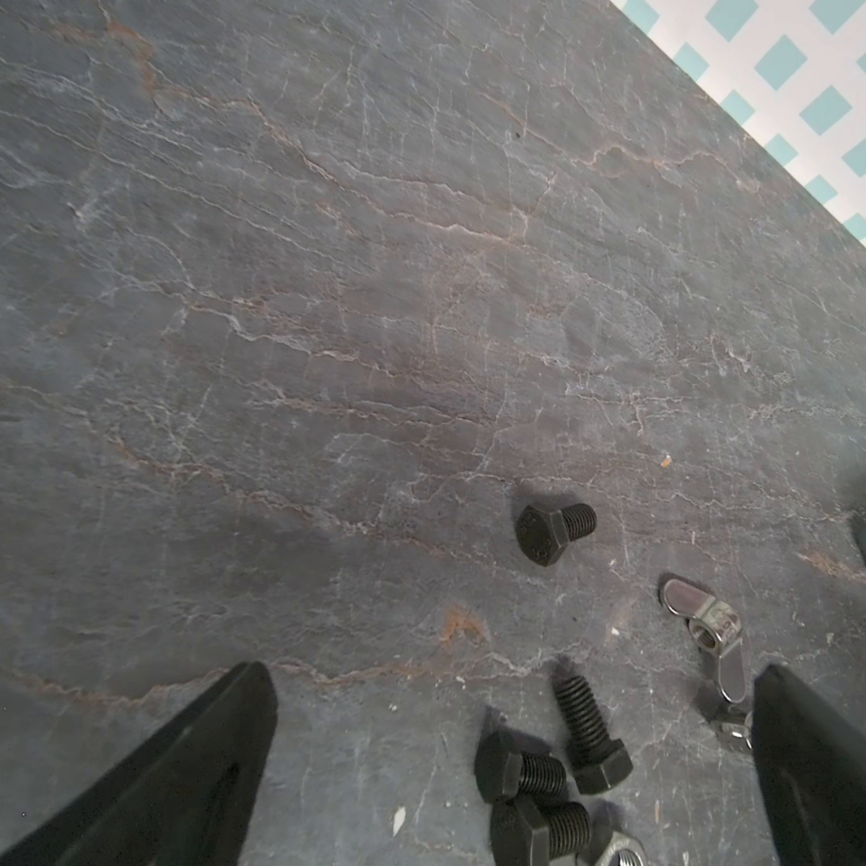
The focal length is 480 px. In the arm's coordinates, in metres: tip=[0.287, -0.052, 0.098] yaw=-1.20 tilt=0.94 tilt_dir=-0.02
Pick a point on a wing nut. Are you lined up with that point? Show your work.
Wing nut: at (703, 626)
Going straight down, the gripper lands at: (379, 666)
Offset right in the picture ≈ 0.148 m
Offset up in the picture ≈ 0.010 m
Picture right, in the arm's axes = (cos(yaw), sin(yaw)) = (cos(-1.20), sin(-1.20)) = (0.362, -0.932)
Picture up, in the arm's axes = (-sin(yaw), cos(yaw)) = (0.932, 0.362)
Move = offset right · picture right + offset up · picture up = 0.148 · (0.362, -0.932) + 0.010 · (0.932, 0.362) = (0.063, -0.134) m
Goal = tip + move = (0.287, -0.052) + (0.063, -0.134) = (0.350, -0.186) m
Distance to move = √(0.063² + (-0.134)²) = 0.148 m
Lined up (within 0.02 m)? 0.148 ≥ 0.02, so no
